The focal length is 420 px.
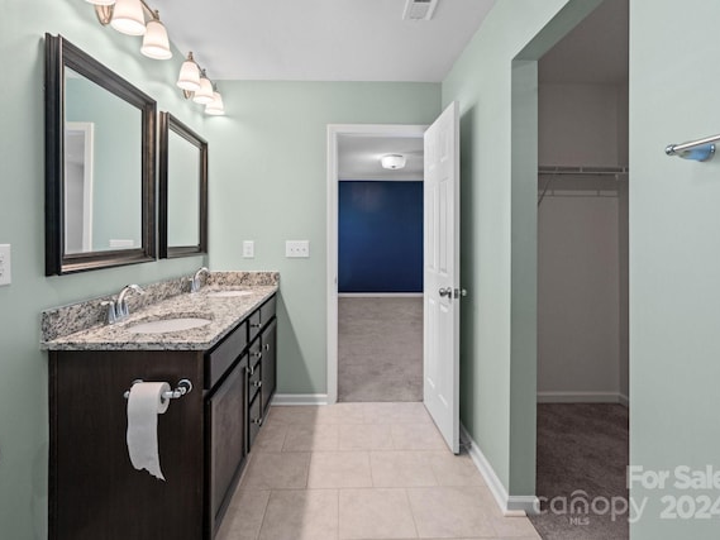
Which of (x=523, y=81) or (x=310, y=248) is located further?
(x=310, y=248)

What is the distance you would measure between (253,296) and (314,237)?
2.57 ft

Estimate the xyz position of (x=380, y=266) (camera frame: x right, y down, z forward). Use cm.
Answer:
(38, -7, 799)

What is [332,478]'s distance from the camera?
7.00ft

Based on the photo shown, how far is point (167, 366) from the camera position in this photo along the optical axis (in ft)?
4.65

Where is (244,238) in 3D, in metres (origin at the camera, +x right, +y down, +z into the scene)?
(-0.85, -0.23, 3.09)

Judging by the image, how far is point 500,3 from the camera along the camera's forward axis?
201cm

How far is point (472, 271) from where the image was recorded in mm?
2418

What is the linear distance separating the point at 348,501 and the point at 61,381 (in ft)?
4.27

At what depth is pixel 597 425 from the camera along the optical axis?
278 centimetres

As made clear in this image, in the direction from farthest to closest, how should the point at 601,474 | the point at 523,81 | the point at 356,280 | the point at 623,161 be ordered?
1. the point at 356,280
2. the point at 623,161
3. the point at 601,474
4. the point at 523,81

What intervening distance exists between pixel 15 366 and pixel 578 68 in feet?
10.9

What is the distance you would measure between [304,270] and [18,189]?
196 cm

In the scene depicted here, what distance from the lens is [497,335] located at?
205 centimetres

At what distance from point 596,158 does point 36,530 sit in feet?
12.0

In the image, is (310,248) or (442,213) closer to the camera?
(442,213)

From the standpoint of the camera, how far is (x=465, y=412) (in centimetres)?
259

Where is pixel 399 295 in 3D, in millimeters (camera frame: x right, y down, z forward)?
(743, 483, 8040)

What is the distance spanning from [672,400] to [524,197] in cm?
108

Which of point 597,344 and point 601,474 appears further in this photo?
point 597,344

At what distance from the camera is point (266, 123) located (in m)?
3.07

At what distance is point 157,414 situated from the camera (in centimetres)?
133

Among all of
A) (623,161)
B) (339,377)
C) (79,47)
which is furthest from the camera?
(339,377)
